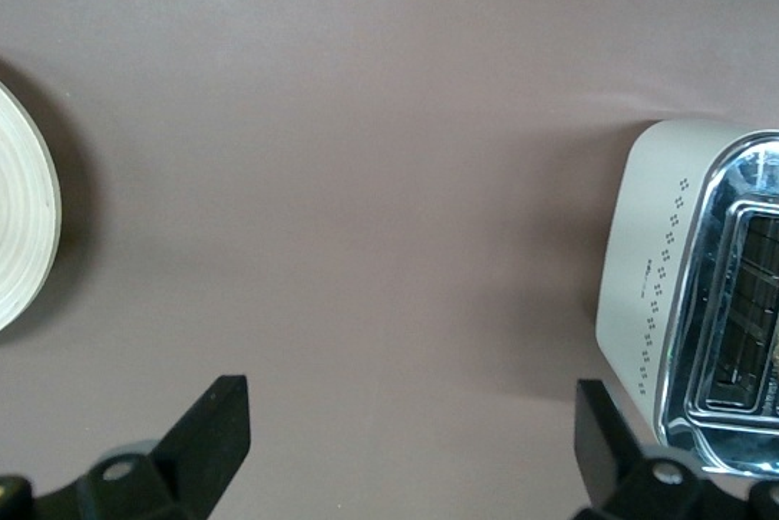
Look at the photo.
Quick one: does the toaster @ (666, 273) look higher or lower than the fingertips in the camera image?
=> In the camera image, the toaster @ (666, 273) appears higher than the fingertips.
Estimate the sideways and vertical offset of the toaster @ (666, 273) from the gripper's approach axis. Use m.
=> Shift 0.166 metres to the right and 0.028 metres down.
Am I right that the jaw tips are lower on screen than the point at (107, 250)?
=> Yes.
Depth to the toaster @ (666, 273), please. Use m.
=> 0.400 metres or so.
